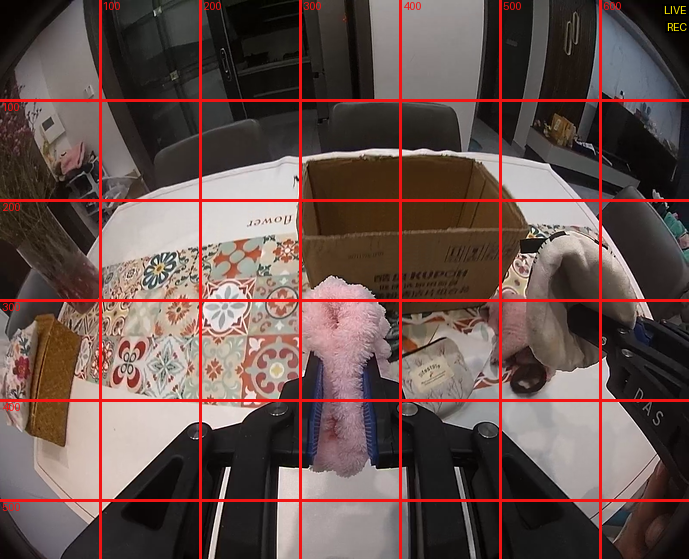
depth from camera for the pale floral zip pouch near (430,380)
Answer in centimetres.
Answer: 27.1
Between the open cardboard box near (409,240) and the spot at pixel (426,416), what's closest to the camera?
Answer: spot at pixel (426,416)
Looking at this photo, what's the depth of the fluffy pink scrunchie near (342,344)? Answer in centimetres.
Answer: 10.5
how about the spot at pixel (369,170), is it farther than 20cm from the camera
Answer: Yes.
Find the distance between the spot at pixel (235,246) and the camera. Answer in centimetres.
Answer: 45.1
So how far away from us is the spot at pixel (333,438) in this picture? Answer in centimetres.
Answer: 9.8
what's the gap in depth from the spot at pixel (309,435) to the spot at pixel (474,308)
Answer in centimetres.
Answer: 27.5
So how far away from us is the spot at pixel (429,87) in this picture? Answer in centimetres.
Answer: 104.3
